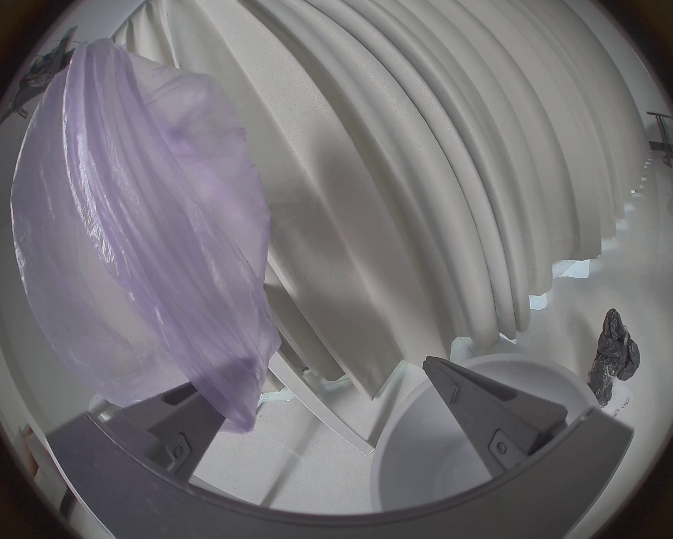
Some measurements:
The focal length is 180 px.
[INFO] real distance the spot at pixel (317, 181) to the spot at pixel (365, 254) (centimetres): 17.8
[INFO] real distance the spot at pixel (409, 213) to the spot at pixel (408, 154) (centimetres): 10.9
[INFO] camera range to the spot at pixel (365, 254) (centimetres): 37.0
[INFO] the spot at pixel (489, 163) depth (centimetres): 23.3
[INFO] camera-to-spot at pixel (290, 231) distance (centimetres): 34.3
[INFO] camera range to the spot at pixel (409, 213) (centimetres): 33.0
